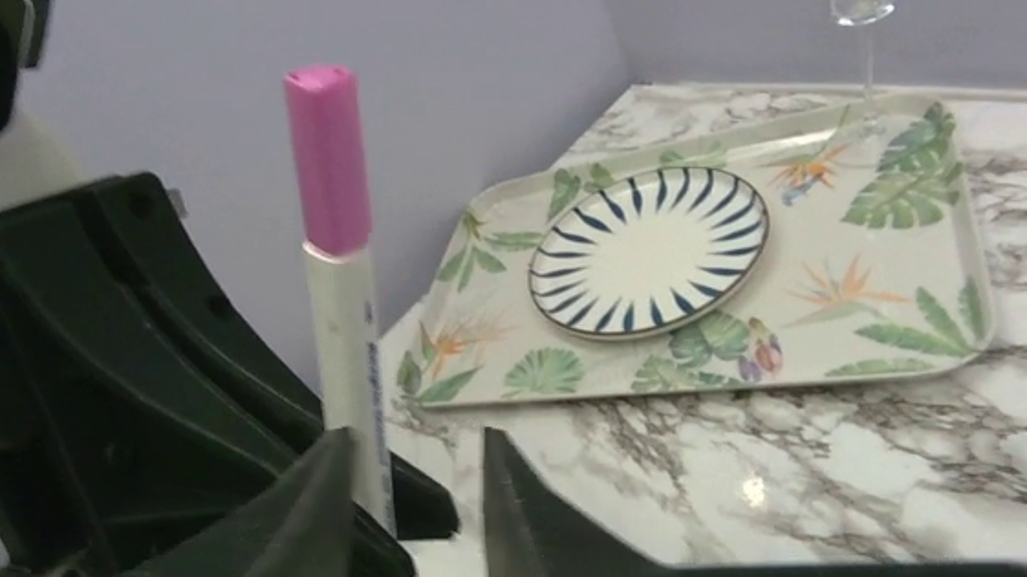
(1) Would swinging the camera left bring the pink-magenta cap @ (321, 92) closer to the middle of the image? Format: JSON
Solution: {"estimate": "yes"}
(2) Measuring sideways from the pink-magenta cap @ (321, 92), which edge of the frame, left or right, could a ruler reach only in the longest distance? Format: JSON
Solution: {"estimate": "right"}
